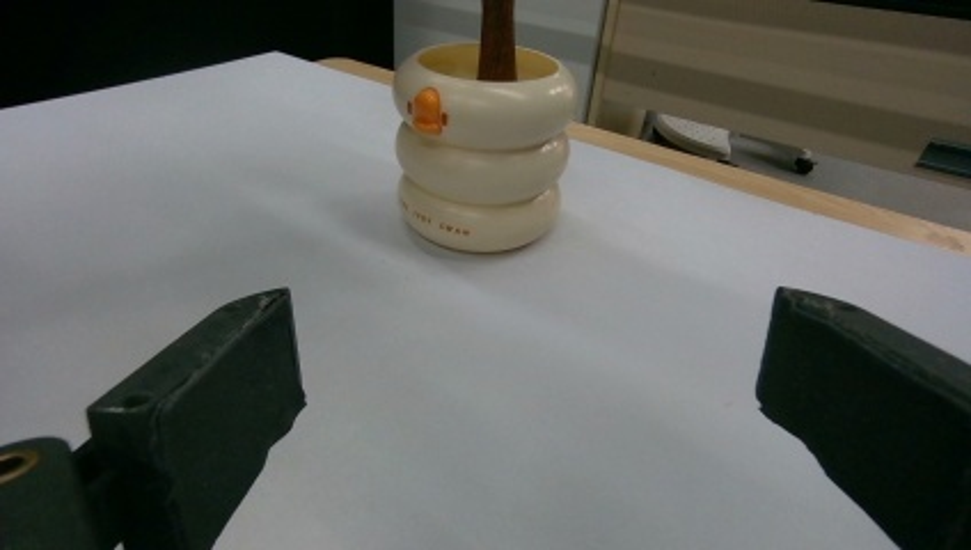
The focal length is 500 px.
Is the cream holder @ (479, 143) narrower than a width of 200 mm?
Yes
As the camera sees it, how much left or right, up or down, and forward or back does the brush handle @ (498, 40) need to travel to get to the cream holder @ (479, 143)?
Left 10 mm, then down 63 mm, then back 23 mm
